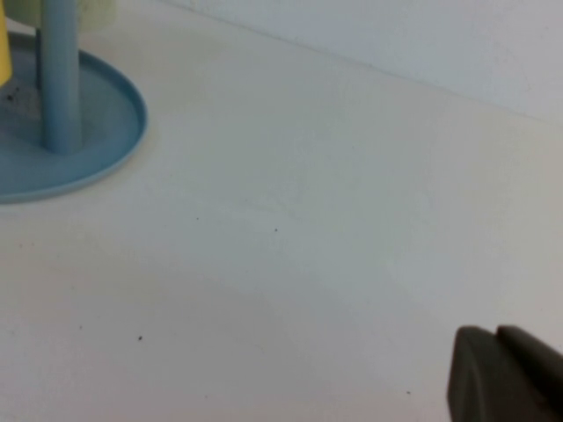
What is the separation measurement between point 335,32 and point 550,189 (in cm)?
25.8

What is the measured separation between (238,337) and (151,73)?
259 millimetres

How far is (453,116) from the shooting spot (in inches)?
20.91

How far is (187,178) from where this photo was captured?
362 millimetres

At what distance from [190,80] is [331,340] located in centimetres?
26.4

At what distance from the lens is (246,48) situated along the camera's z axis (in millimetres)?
521

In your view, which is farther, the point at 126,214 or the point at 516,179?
the point at 516,179

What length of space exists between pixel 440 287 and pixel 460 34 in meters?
0.306

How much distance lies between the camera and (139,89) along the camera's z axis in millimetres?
425

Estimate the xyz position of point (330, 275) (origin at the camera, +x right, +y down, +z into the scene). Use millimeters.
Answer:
(32, 33, 333)

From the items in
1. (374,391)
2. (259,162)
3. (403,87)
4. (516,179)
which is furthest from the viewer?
(403,87)

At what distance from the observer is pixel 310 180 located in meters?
0.397

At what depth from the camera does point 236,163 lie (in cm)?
38.8

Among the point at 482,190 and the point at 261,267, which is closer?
the point at 261,267

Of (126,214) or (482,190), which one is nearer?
(126,214)

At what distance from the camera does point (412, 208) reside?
40.4 cm

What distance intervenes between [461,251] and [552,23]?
0.940ft

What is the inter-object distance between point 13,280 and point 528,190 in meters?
0.404

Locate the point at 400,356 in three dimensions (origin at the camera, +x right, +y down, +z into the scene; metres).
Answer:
(0.068, 0.076, 0.303)

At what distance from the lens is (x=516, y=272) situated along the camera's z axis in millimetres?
382

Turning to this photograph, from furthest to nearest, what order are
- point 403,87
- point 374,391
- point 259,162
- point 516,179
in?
point 403,87, point 516,179, point 259,162, point 374,391

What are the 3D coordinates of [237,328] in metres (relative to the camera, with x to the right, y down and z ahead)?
(-0.023, 0.057, 0.288)

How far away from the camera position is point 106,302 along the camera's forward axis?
27.7 centimetres
